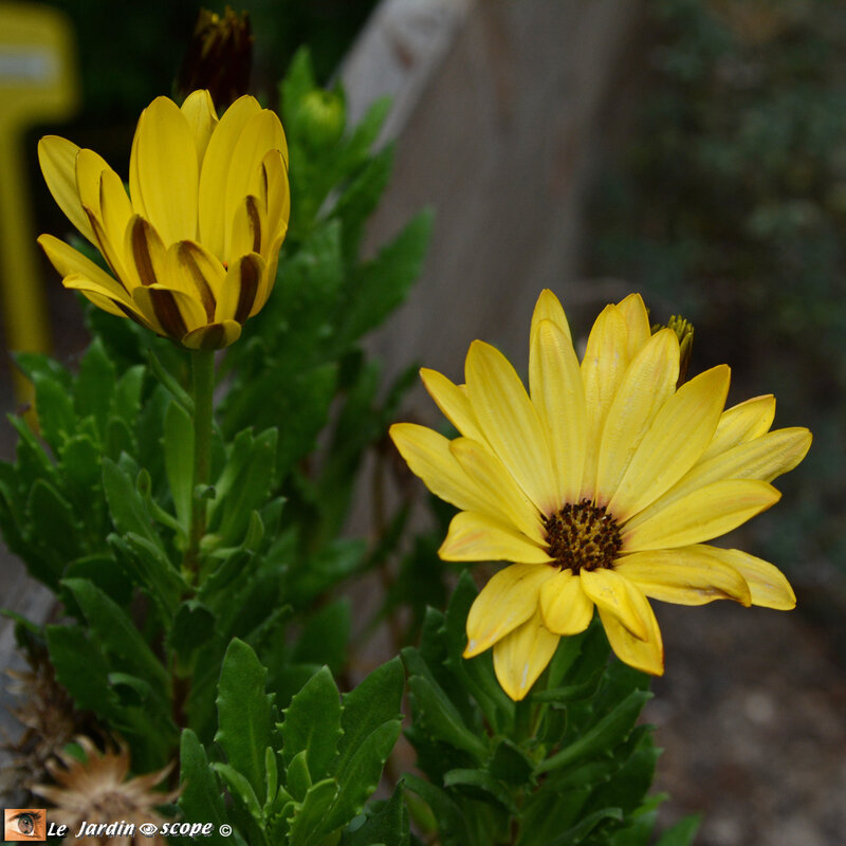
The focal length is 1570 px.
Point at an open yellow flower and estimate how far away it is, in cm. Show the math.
Position in the image: (596, 488)
Edges: (431, 491), (803, 456)
Apparent span = √((803 - 431)² + (491 - 456)²) = 374 px
Physical span ≈ 5.5 cm
Depth = focal length × physical span / apparent span = 1570 × 5.5 / 374 = 23.1 cm
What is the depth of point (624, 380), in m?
0.237
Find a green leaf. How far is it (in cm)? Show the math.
Position in the image: (244, 714)
Edges: (236, 638), (255, 794)
Apparent span = √((255 - 236)² + (794 - 638)²) = 157 px
Physical span ≈ 2.4 cm
Depth = focal length × physical span / apparent span = 1570 × 2.4 / 157 = 24.0 cm
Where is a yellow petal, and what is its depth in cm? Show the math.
Position in the image: (601, 384)
Edges: (586, 496), (611, 306)
Apparent span = √((611 - 586)² + (496 - 306)²) = 192 px
Physical span ≈ 3.0 cm
Depth = focal length × physical span / apparent span = 1570 × 3.0 / 192 = 24.5 cm
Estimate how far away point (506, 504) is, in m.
0.225
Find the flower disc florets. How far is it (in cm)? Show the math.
Position in the image: (583, 537)
Edges: (544, 525), (619, 549)
Apparent span = √((619 - 544)² + (549 - 525)²) = 79 px
Physical span ≈ 1.2 cm
Depth = focal length × physical span / apparent span = 1570 × 1.2 / 79 = 23.8 cm
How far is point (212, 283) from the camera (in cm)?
22.9
